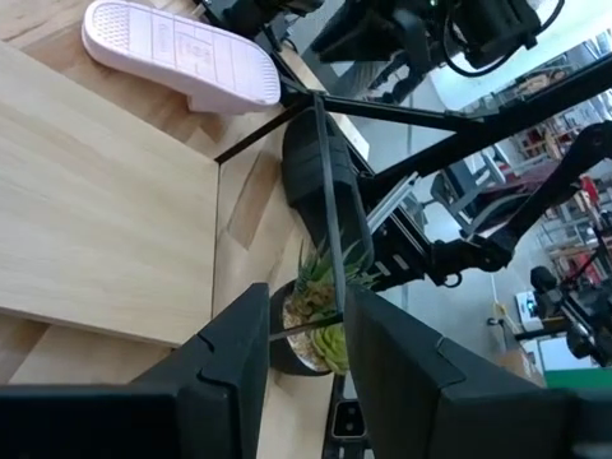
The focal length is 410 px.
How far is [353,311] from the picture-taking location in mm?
93

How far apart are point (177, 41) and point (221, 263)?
251 mm

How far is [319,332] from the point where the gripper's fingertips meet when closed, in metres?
0.314

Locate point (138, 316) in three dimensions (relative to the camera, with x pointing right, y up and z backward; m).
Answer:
(-0.124, -0.064, -0.295)

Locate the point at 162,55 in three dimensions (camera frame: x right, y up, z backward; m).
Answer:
(-0.154, 0.186, -0.431)

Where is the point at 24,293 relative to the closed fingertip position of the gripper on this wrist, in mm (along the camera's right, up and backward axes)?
(-177, -20, -132)

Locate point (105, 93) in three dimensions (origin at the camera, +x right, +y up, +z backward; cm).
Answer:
(-20.7, 14.0, -41.0)

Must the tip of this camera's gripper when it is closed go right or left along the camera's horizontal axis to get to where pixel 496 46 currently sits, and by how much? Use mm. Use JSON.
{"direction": "right", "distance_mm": 217}

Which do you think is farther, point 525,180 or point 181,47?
point 525,180

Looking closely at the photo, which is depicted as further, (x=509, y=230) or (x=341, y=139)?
(x=509, y=230)

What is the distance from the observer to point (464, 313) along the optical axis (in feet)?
12.555

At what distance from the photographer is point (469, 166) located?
321.0cm

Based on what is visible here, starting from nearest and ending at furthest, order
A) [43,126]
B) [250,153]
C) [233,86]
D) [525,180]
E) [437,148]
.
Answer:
[43,126] < [233,86] < [250,153] < [437,148] < [525,180]

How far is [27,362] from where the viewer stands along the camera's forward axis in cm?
26.5

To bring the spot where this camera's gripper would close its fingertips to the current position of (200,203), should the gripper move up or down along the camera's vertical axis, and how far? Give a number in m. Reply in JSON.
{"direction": "up", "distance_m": 0.045}

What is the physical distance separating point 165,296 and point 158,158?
0.432ft

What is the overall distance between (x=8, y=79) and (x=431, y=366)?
35.2 cm

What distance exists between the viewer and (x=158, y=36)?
17.17 inches

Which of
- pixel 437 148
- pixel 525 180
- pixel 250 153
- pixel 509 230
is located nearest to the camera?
pixel 250 153

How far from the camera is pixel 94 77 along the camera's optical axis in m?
0.408

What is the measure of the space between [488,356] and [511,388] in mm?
4282

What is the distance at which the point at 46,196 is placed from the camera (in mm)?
277

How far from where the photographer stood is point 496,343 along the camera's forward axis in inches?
164.35

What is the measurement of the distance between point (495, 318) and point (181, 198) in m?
4.651

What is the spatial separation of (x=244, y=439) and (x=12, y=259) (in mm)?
247

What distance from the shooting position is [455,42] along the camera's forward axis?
49.9cm

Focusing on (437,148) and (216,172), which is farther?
(437,148)
